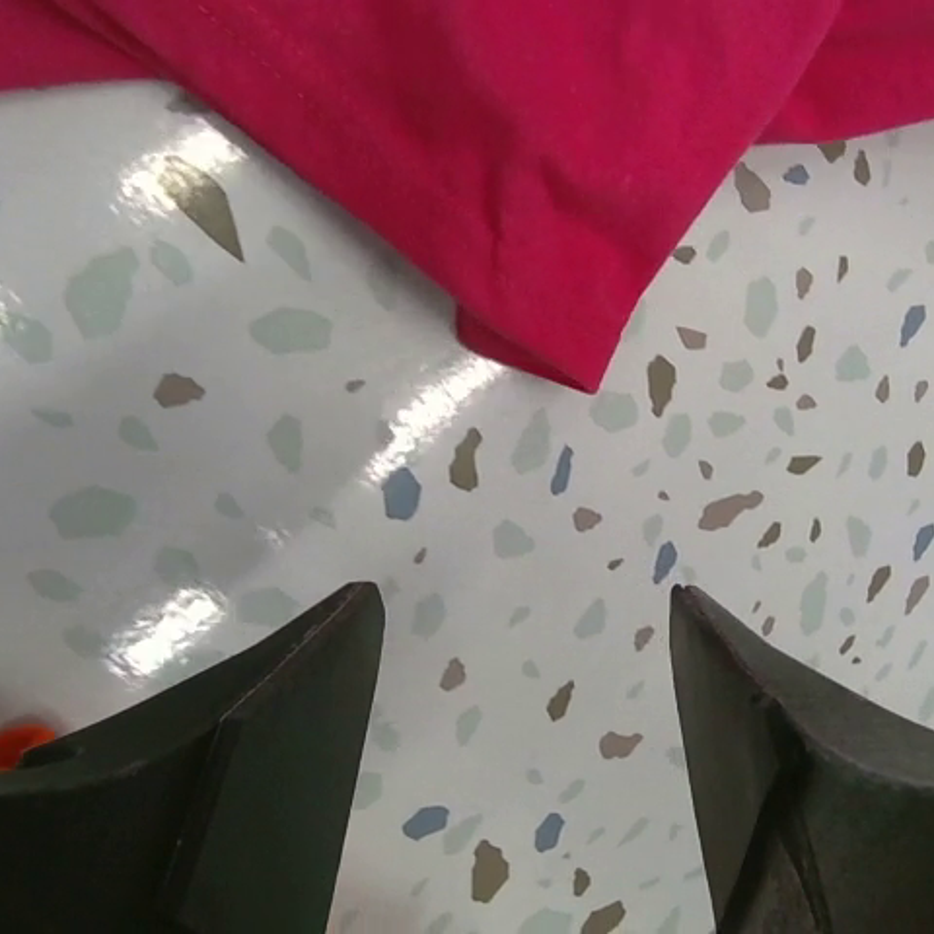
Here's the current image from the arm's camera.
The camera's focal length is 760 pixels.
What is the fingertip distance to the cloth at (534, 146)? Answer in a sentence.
The separation between the fingertips and the cloth at (534, 146) measures 12.8 cm.
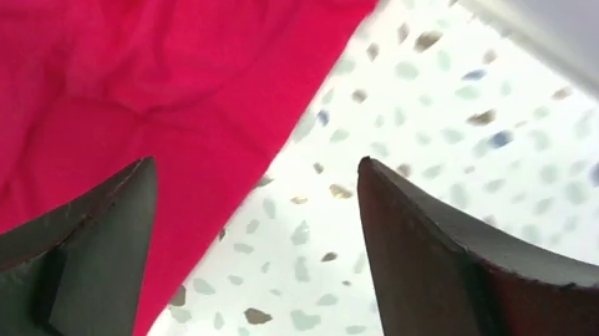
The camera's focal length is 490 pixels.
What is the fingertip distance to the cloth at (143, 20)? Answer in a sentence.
The separation between the fingertips and the cloth measures 22.1 cm.
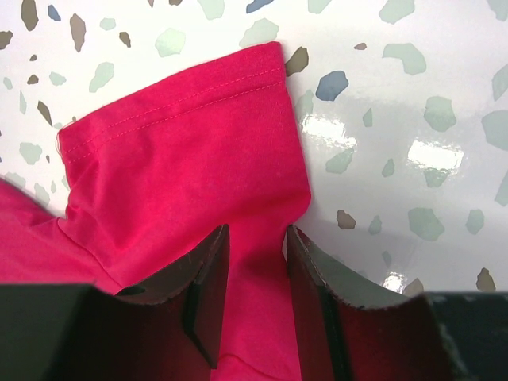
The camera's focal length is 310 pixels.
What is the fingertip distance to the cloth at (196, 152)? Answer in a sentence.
The separation between the fingertips and the cloth measures 5.8 cm.
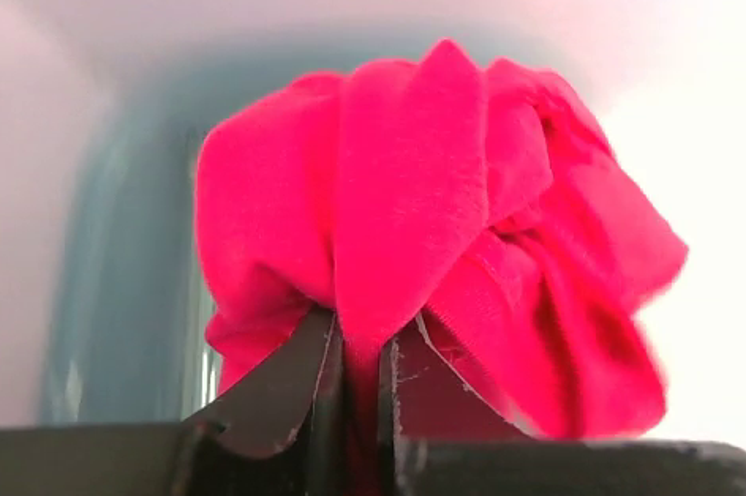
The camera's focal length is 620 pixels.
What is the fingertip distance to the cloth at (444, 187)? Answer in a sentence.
The separation between the fingertips and the cloth measures 4.4 cm.
